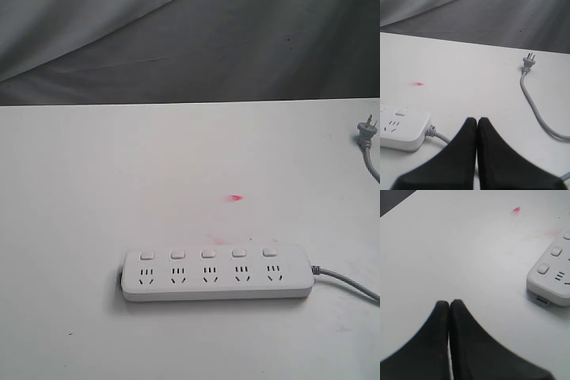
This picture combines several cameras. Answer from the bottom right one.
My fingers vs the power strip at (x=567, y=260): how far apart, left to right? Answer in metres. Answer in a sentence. It comes to 0.184 m to the right.
